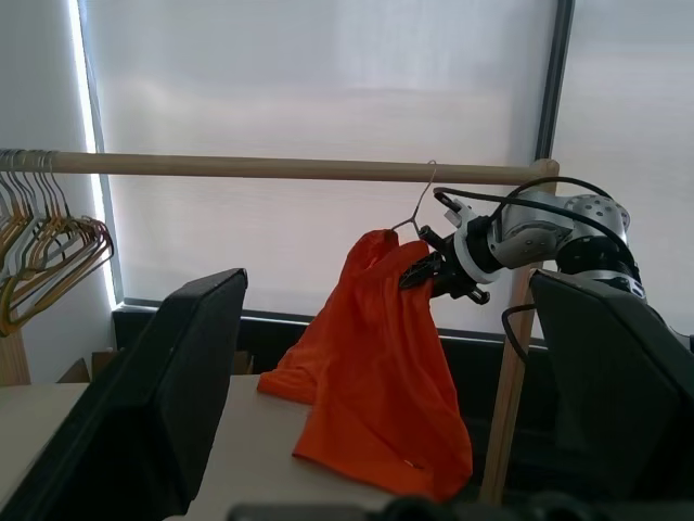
Where in the image can you see a wooden rod? Not visible? Then just say n/a. -> (271, 168)
How much farther off is the orange shorts at (378, 358) than the spot at (600, 202)? Report lengths in cm. Just the number. Not visible? Then just say n/a. -> 16.8
How much farther from the viewer is the spot at (64, 230) than the spot at (429, 170)? Report lengths in cm. Just the number. -> 11.7
